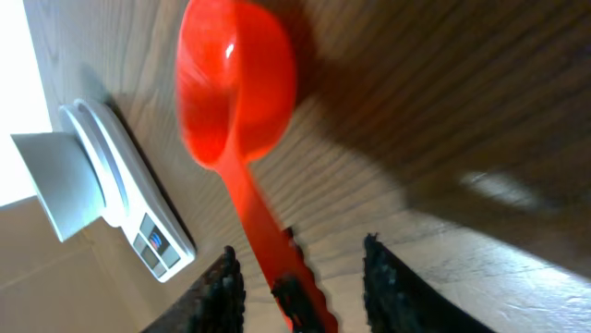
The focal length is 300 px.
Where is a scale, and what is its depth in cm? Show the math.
Pixel: (93, 180)
Opposite edges: (54, 228), (148, 173)
Apparent span = √((148 − 54)² + (228 − 173)²) = 109 px
Real span ≈ 9.8 cm
Depth = focal length × real span / apparent span = 300 × 9.8 / 109 = 27.0 cm
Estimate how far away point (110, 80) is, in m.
0.290
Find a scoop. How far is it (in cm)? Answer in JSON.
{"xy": [220, 92], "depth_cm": 12.1}
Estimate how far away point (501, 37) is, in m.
0.074
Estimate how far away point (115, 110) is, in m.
0.311
